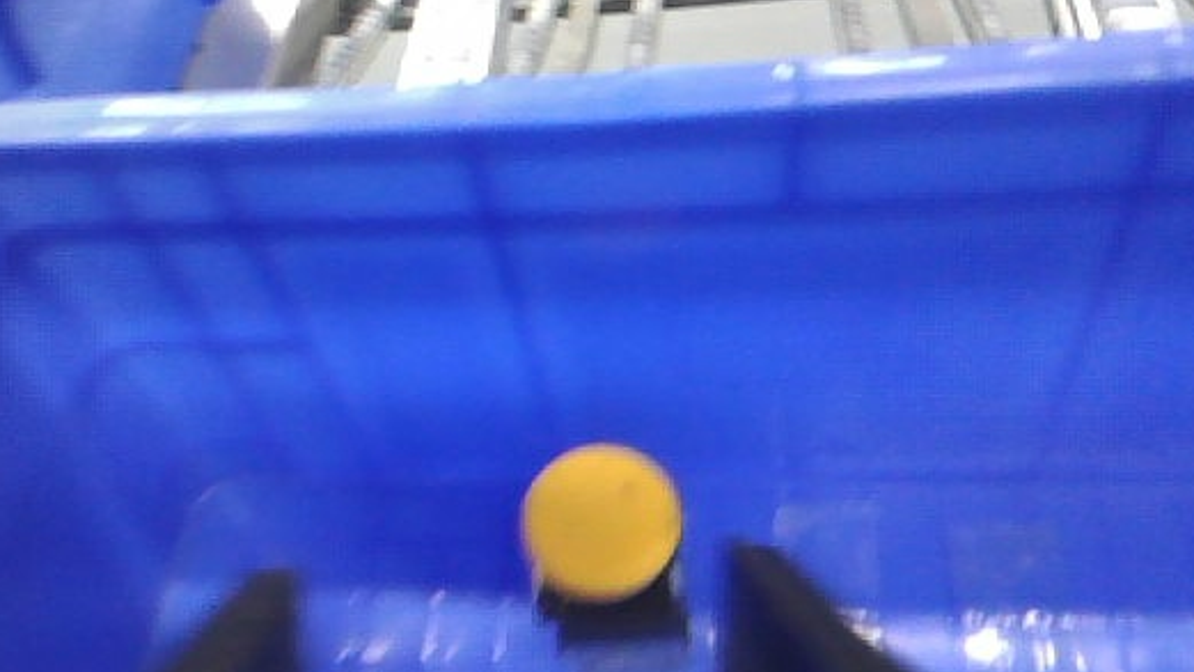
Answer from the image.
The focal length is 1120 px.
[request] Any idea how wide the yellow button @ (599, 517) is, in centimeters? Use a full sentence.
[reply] From the image, the width of the yellow button @ (599, 517) is estimated at 3.7 centimeters.
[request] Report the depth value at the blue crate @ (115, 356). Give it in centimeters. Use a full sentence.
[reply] Looking through the camera, the blue crate @ (115, 356) is about 31.7 centimeters away.
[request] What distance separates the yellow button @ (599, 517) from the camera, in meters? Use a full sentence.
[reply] The yellow button @ (599, 517) is at a depth of 0.262 meters.
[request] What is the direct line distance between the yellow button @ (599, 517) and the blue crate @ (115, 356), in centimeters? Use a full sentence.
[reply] Between the yellow button @ (599, 517) and the blue crate @ (115, 356), the distance is 14.7 centimeters.
